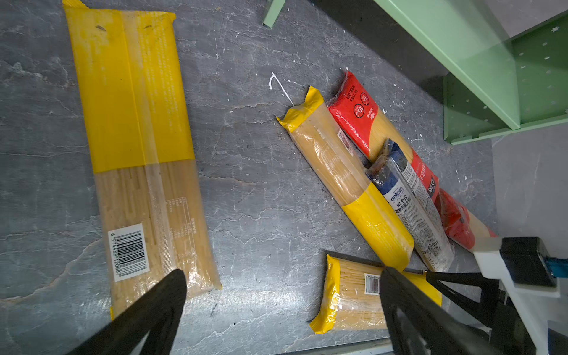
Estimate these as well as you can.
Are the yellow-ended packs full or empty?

full

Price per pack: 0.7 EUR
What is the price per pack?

0.7 EUR

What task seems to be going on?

The gripper seems to be handling or sorting packs of dry pasta.

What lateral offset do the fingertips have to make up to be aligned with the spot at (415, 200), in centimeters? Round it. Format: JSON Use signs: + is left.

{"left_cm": -22}

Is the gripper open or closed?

open

